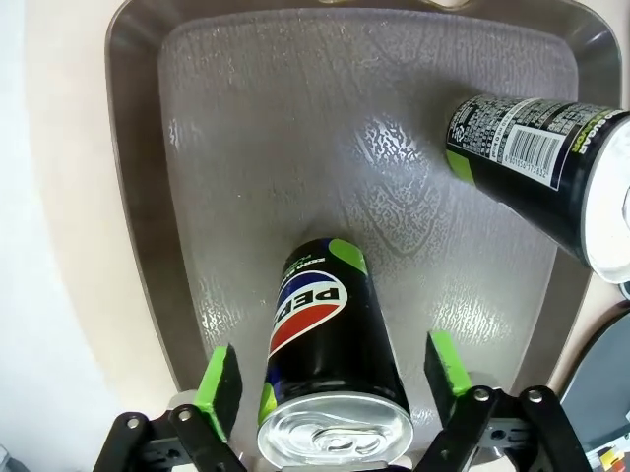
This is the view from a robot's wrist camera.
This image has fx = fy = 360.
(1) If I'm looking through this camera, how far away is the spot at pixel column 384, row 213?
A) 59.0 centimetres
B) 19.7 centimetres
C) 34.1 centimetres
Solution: B
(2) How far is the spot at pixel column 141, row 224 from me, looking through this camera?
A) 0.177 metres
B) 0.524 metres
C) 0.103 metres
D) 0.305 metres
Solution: A
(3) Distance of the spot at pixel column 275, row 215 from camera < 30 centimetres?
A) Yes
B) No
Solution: A
